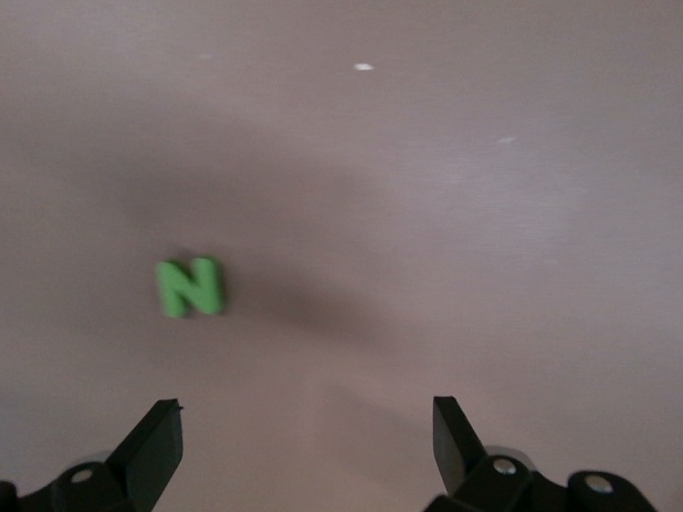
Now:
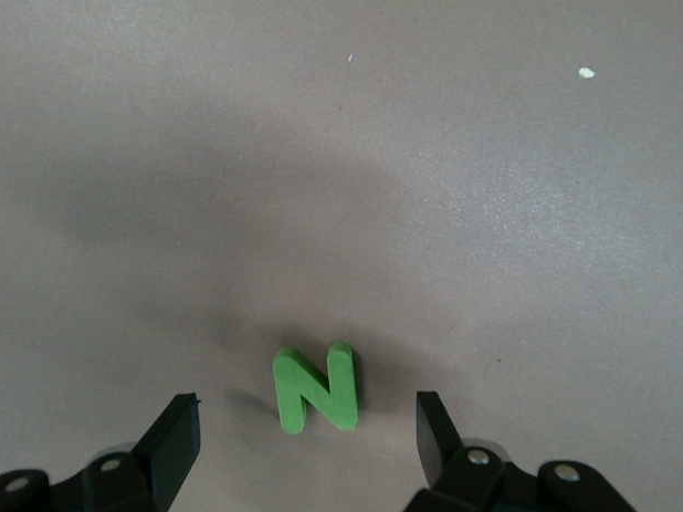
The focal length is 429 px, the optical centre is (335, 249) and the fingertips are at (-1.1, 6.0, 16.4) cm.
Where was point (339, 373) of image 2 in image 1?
[204, 273]
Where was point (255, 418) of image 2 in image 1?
[137, 299]
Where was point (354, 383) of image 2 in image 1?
[217, 283]
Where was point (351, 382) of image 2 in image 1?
[215, 282]
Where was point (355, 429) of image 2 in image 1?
[218, 315]
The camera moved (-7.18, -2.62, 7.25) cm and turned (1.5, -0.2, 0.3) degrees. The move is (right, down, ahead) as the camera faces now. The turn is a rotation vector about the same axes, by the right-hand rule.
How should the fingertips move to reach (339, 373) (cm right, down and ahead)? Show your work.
Match in image 1: (204, 273)
Lens distortion: small
Corrected for the turn = (204, 273) rotated by (-1.5, 0.2, -0.3) degrees = (206, 285)
Parallax in x = 206 - 339 = -133 px
Pixels from centre = 206 - 335 = -129 px
Depth = (focal length * move right - pixels from centre * move ahead) / parallax = (429 * (-7.18) - (-129) * 7.25) / (-133) = (-3080.22 - (-935.25)) / (-133) = -2144.97 / (-133) = 16.1 cm
Right of the camera = (x - centre x) * depth / focal length = (339 - 335) * 16.1 / 429 = 0.2 cm
Down from the camera = (y - centre y) * depth / focal length = (373 - 249) * 16.1 / 429 = 4.7 cm
Offset = (right, down, depth) - fingertips = (0.2, 4.7, 16.1) - (-1.1, 6.0, 16.4) = (1.3, -1.3, -0.3) cm
Between the fingers? maybe
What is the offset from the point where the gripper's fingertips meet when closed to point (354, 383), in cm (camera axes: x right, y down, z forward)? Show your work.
Match in image 1: (217, 283)
Lens distortion: small
Corrected for the turn = (217, 283) rotated by (-1.5, 0.2, -0.3) degrees = (219, 295)
Parallax in x = 219 - 354 = -135 px
Pixels from centre = 219 - 335 = -116 px
Depth = (focal length * move right - pixels from centre * move ahead) / parallax = (429 * (-7.18) - (-116) * 7.25) / (-135) = (-3080.22 - (-841)) / (-135) = -2239.22 / (-135) = 16.6 cm
Right of the camera = (x - centre x) * depth / focal length = (354 - 335) * 16.6 / 429 = 0.7 cm
Down from the camera = (y - centre y) * depth / focal length = (383 - 249) * 16.6 / 429 = 5.2 cm
Offset = (right, down, depth) - fingertips = (0.7, 5.2, 16.6) - (-1.1, 6.0, 16.4) = (1.8, -0.8, 0.2) cm
Between the fingers? yes
